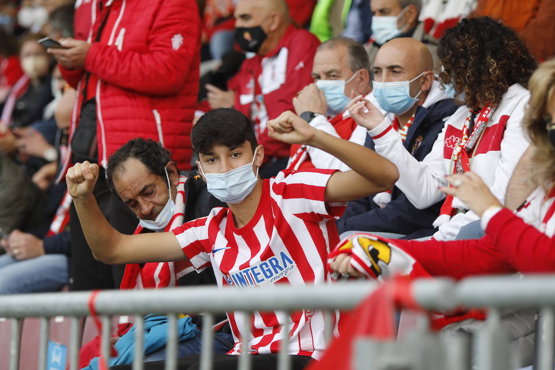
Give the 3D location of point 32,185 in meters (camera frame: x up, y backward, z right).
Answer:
(-0.01, -13.03, -1.87)

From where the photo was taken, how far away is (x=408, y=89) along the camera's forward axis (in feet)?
29.8

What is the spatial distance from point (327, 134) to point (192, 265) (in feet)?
6.24

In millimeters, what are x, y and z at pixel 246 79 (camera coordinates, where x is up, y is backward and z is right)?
(780, -12704, -229)

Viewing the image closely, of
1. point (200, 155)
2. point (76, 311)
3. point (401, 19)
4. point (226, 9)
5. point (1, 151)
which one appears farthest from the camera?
point (226, 9)

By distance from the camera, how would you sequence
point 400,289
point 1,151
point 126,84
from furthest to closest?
point 1,151 → point 126,84 → point 400,289

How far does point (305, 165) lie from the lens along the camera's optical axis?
986 centimetres

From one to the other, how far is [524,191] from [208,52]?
488 inches

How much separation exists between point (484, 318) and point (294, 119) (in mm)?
990

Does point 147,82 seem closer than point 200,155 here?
No

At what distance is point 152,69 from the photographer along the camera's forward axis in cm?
961

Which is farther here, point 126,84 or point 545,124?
point 126,84

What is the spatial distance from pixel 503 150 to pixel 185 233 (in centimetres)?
140

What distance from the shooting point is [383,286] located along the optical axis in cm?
376

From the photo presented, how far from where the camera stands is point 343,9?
14585mm

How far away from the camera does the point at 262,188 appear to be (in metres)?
7.00

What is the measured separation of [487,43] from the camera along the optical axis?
7.68m

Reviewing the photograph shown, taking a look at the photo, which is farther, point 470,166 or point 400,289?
point 470,166

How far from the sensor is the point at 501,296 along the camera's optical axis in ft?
11.9

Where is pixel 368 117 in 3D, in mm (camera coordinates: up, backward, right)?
(289, -7371, 390)

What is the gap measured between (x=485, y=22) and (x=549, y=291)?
436cm

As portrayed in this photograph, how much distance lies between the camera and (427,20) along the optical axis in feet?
39.1

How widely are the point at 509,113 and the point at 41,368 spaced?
298 cm
